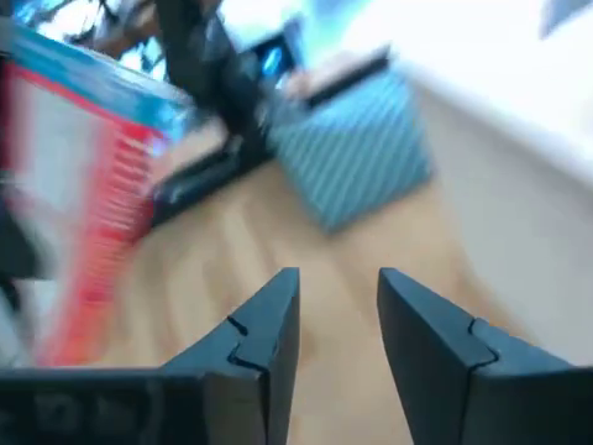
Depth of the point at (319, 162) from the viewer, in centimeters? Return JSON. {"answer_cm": 44}
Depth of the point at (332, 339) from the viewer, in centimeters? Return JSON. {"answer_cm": 35}
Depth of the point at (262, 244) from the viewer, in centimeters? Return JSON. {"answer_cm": 46}
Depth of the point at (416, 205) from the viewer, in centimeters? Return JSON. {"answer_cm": 41}
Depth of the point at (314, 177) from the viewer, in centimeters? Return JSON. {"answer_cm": 44}
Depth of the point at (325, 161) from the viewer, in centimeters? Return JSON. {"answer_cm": 44}
